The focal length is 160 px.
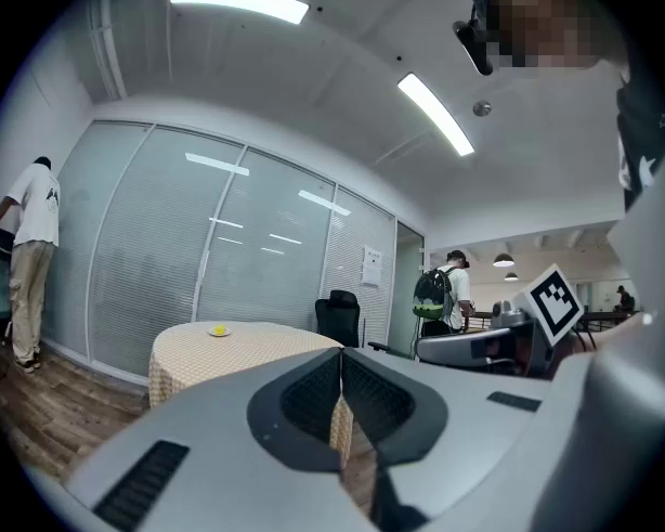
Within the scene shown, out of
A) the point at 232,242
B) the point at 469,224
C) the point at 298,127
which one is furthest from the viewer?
the point at 469,224

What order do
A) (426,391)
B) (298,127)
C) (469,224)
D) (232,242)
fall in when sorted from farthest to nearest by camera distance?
(469,224)
(298,127)
(232,242)
(426,391)

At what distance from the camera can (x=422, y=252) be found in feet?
9.009

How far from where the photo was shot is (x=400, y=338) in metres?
2.309

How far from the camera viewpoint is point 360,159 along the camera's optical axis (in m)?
2.071

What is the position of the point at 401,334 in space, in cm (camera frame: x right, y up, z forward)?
(107.1, -106.4, 232.3)

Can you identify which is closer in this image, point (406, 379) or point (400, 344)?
point (406, 379)

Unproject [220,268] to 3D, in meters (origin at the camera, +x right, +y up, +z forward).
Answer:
(-0.904, -0.015, 1.172)

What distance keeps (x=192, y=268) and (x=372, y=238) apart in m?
1.915

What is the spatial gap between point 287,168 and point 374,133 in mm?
1672

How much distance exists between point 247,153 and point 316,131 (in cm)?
96.7

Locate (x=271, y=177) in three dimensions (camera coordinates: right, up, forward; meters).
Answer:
(-0.598, 0.873, 1.441)

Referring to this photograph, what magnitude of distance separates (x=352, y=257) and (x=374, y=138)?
2.062 m

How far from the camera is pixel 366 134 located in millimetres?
2175

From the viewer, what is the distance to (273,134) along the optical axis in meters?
1.460

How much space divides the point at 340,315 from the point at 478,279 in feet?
8.350

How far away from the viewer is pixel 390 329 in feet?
7.170

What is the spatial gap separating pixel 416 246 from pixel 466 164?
1892 mm

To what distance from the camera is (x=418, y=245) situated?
2.759 metres

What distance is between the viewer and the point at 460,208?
7.845 feet

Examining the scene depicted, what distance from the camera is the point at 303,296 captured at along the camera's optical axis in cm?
152.3

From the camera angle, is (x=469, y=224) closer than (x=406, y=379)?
No

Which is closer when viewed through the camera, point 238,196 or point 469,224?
point 238,196
